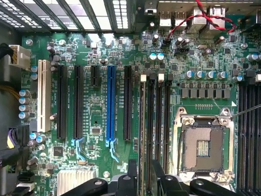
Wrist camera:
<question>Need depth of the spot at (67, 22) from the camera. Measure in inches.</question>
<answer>approximately 7.6 inches</answer>
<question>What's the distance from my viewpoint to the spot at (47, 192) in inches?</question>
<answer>approximately 8.4 inches</answer>
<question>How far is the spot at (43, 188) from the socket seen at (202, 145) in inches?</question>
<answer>approximately 8.3 inches</answer>
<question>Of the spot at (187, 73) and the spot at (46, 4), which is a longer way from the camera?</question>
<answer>the spot at (187, 73)</answer>
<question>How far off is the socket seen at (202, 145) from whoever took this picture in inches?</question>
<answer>approximately 8.3 inches</answer>
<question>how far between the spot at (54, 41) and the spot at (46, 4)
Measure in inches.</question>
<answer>approximately 2.6 inches</answer>
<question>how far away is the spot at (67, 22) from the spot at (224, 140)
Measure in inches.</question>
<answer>approximately 9.4 inches</answer>
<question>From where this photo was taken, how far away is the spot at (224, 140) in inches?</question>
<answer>approximately 8.4 inches</answer>
